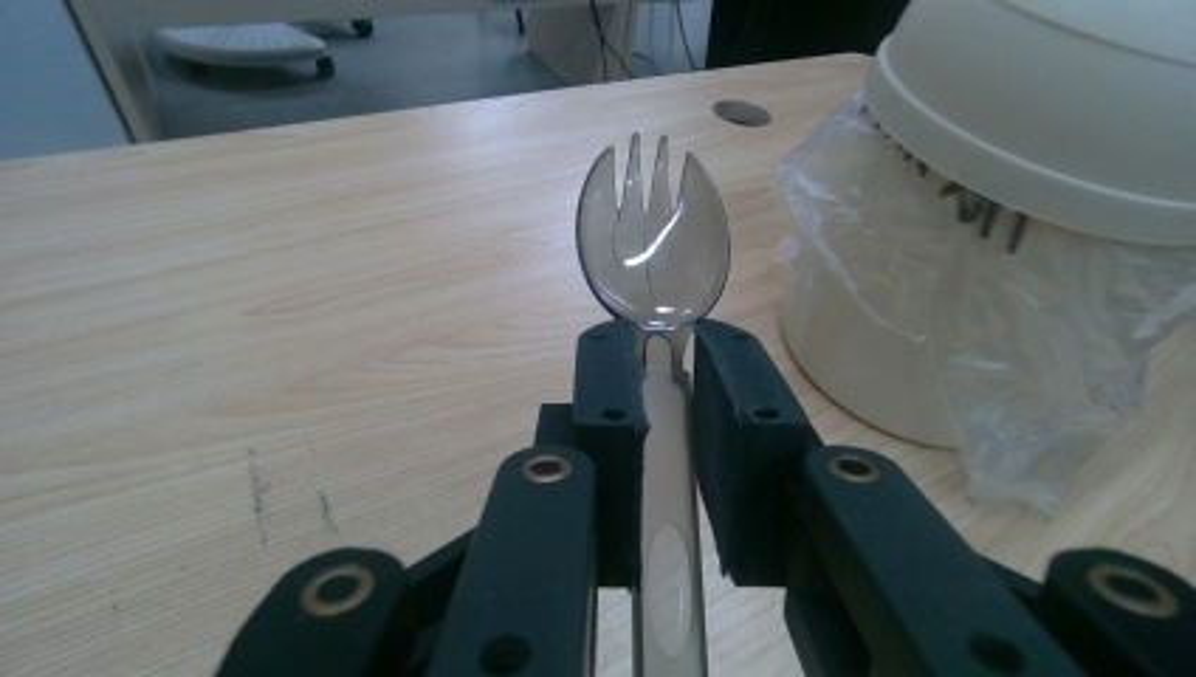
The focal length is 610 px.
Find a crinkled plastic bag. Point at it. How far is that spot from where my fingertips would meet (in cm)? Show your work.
Where the fingertips would meet: at (650, 379), depth ≈ 11.4 cm
Crinkled plastic bag: at (1039, 320), depth ≈ 21.2 cm
Forward = object depth - fingertip depth = 21.2 - 11.4 = 9.8 cm
Right of the fingertips ≈ 14.4 cm
Down from the fingertips ≈ -1.4 cm
Distance = √(forward² + right² + down²) = √(9.8² + 14.4² + (-1.4)²) = 17.5 cm
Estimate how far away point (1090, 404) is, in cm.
23.0
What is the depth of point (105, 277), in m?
0.292
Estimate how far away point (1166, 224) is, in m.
0.185
